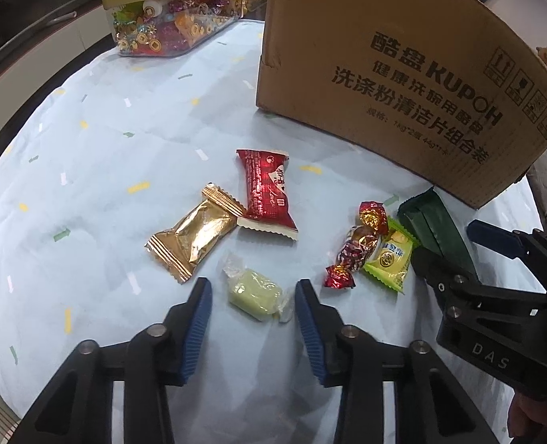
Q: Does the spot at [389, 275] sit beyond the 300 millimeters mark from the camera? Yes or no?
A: no
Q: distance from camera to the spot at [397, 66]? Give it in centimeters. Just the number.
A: 11
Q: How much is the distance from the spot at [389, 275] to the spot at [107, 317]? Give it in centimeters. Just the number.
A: 16
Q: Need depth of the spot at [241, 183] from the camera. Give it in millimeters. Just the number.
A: 152
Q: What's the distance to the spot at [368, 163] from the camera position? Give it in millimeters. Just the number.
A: 176
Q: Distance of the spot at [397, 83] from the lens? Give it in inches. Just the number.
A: 5
